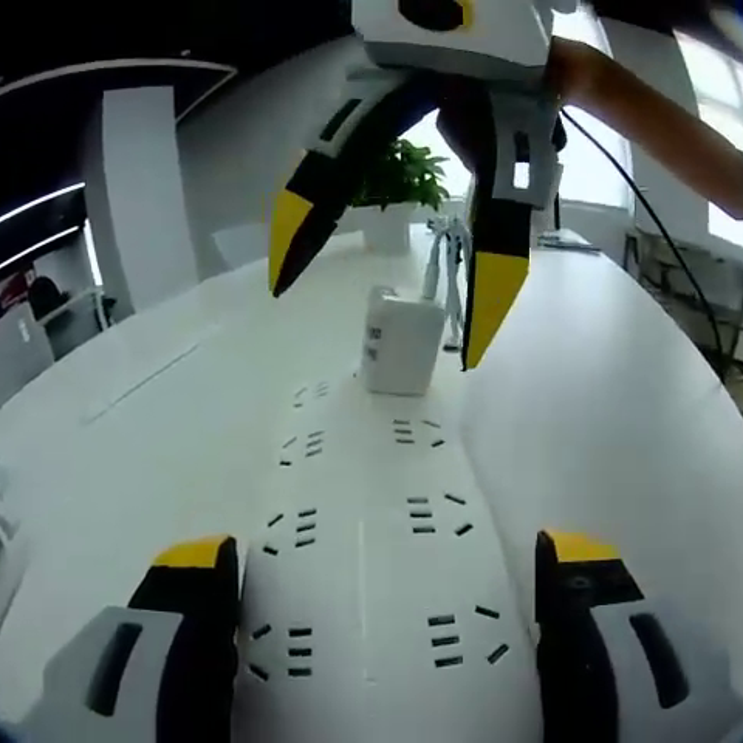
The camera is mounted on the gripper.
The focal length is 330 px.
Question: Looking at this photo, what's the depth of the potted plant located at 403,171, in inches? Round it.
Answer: Maybe 27 inches.

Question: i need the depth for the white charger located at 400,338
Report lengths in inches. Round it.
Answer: Close to 6 inches.

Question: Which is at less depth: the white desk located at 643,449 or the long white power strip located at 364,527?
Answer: The long white power strip is the nearer one.

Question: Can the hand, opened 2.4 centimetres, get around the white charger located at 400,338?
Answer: No.

